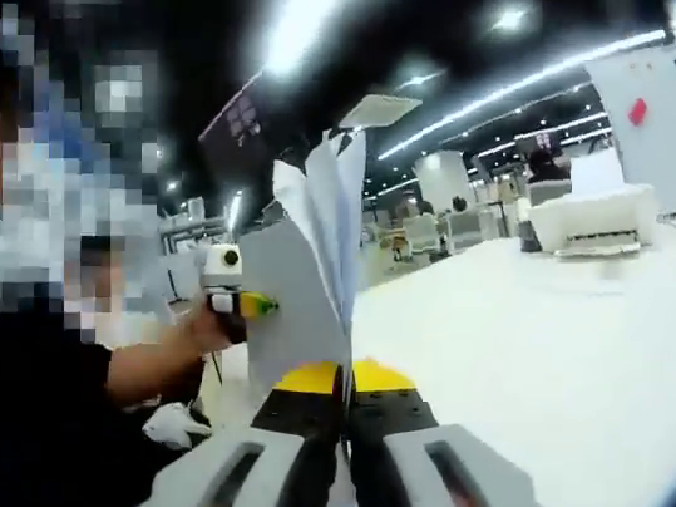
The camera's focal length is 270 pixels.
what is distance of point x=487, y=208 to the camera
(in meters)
3.112 meters

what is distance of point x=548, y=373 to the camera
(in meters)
0.196 meters

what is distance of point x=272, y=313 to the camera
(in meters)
0.275 meters

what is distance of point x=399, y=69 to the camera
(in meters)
2.619 meters

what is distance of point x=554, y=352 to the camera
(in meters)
0.223 meters

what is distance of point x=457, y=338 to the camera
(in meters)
0.365 meters

